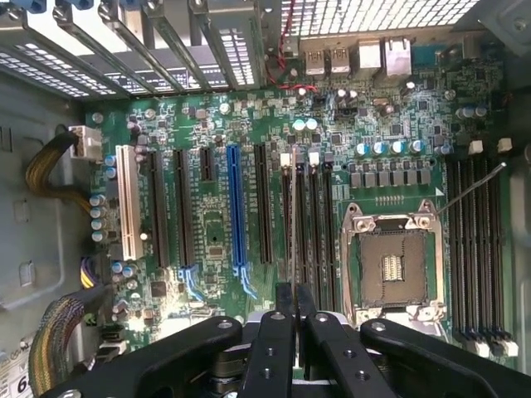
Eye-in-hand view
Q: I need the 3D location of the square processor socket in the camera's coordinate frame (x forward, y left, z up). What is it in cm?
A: (24.7, -9.8, -4.0)
